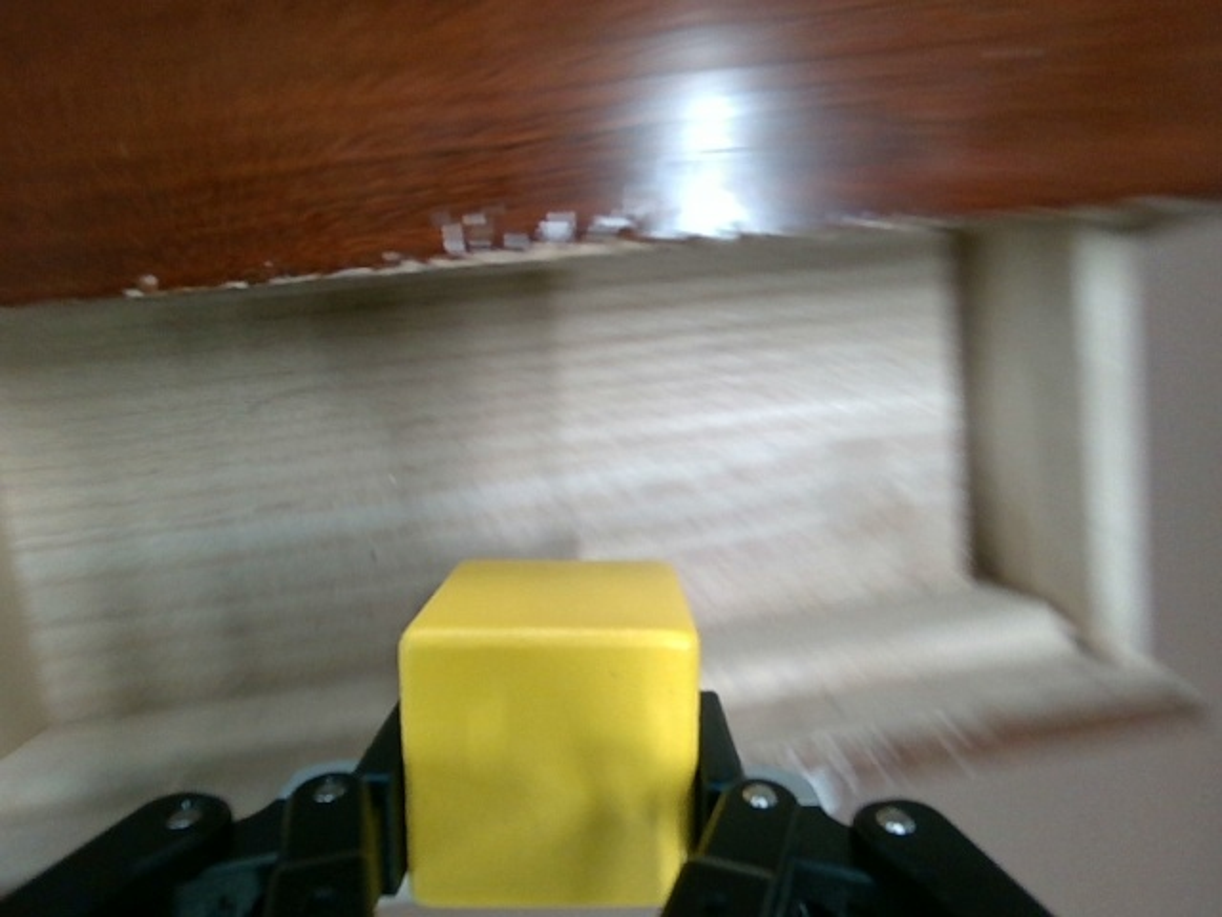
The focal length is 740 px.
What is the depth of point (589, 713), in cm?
12.6
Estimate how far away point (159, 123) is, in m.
0.147
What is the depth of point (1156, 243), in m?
0.279
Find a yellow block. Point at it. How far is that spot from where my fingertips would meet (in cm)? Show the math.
Where the fingertips would meet: at (567, 730), depth ≈ 16.4 cm
Yellow block: at (548, 673), depth ≈ 12.6 cm
Forward = object depth − fingertip depth = 12.6 − 16.4 = -3.8 cm
Right of the fingertips ≈ -0.1 cm
Down from the fingertips ≈ -2.4 cm
Total distance = √(forward² + right² + down²) = √((-3.8)² + (-0.1)² + (-2.4)²) = 4.5 cm
